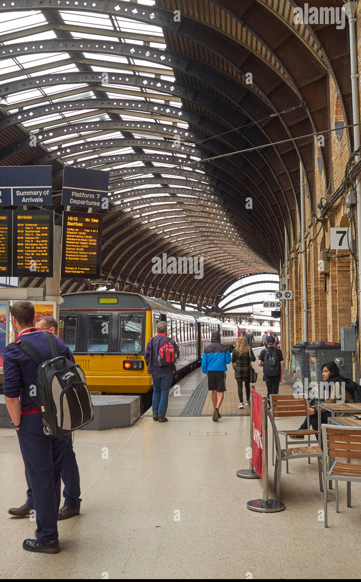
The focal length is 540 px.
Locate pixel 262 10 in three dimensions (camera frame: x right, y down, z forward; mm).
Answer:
(1719, -5850, 11342)

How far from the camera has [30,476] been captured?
12.9 ft

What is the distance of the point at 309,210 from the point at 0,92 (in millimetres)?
10882

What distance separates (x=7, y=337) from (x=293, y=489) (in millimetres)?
7290

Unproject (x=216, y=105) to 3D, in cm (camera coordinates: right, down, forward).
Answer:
(119, -609, 1789)

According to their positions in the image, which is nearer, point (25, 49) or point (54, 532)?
point (54, 532)

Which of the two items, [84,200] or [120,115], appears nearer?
[84,200]

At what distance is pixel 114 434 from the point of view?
27.5ft

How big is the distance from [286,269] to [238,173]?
530 centimetres

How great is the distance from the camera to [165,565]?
143 inches

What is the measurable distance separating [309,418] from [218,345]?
3.07 meters

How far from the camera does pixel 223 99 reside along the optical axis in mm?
17402

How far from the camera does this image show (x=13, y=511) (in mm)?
4716

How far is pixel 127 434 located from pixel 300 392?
3097mm

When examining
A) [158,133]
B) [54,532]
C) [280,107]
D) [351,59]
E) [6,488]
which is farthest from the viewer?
[158,133]

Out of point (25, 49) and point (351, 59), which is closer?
point (351, 59)

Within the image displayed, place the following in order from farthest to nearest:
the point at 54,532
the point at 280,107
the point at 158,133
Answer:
the point at 158,133 → the point at 280,107 → the point at 54,532

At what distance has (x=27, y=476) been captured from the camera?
422 cm

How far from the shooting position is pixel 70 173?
1275 centimetres

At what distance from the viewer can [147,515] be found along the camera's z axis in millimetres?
4691

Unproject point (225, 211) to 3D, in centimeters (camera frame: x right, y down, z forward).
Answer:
(287, -508, 3474)

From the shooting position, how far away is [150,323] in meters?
12.2

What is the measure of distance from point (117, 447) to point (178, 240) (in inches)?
1700
